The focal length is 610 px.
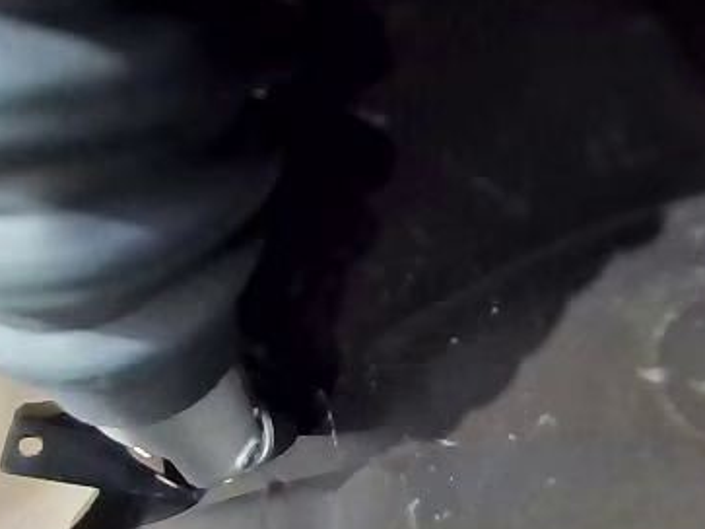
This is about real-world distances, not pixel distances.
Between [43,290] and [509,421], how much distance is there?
6.0cm

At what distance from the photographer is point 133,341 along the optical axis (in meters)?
0.07

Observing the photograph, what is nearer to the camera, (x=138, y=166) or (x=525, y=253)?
(x=138, y=166)

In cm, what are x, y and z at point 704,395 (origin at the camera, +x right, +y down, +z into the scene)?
(4.0, 1.5, 6.9)

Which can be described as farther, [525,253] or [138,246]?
[525,253]

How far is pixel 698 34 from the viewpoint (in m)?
0.07

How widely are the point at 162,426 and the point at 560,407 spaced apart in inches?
2.09

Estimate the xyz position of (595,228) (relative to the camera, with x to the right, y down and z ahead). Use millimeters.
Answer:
(31, -4, 81)

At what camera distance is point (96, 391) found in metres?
0.07

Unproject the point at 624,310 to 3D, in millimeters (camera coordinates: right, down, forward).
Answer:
(34, 6, 76)

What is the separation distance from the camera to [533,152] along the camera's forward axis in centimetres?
8.3

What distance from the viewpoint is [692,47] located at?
0.235 ft

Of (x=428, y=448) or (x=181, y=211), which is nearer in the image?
(x=181, y=211)

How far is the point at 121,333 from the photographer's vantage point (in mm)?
69

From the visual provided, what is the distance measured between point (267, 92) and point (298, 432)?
0.176 ft

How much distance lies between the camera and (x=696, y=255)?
73 millimetres

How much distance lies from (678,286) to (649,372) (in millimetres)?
11

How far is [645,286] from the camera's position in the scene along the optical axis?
75mm

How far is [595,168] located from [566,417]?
0.03 m

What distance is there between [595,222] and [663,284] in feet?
0.04

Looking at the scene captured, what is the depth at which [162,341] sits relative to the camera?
7.1 centimetres
